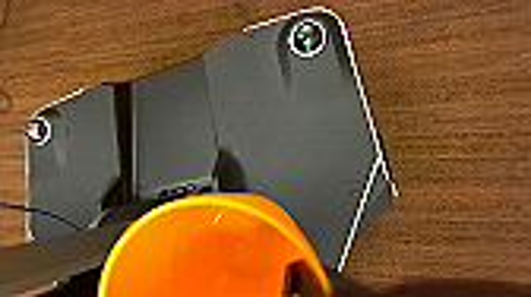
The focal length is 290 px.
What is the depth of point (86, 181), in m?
0.521
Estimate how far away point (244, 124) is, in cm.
44.5
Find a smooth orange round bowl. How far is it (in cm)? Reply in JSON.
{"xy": [213, 244], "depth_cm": 15.6}
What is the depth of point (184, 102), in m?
0.527
